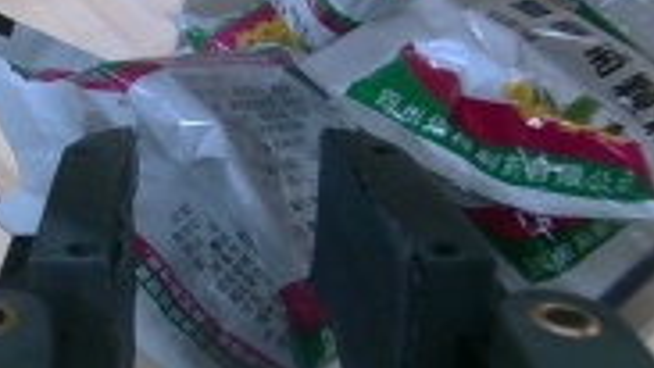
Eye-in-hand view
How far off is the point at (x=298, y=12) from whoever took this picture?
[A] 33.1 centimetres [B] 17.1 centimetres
[B]
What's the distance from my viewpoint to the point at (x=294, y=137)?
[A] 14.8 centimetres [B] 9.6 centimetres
[A]
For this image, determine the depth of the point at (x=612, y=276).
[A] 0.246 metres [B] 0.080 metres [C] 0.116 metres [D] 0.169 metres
[D]
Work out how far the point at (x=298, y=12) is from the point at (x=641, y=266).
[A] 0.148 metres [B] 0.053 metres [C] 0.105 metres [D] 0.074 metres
[C]
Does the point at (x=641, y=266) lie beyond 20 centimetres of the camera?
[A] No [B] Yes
[A]
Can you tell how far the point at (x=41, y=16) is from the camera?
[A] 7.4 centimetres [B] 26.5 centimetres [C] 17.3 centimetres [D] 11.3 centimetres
[B]
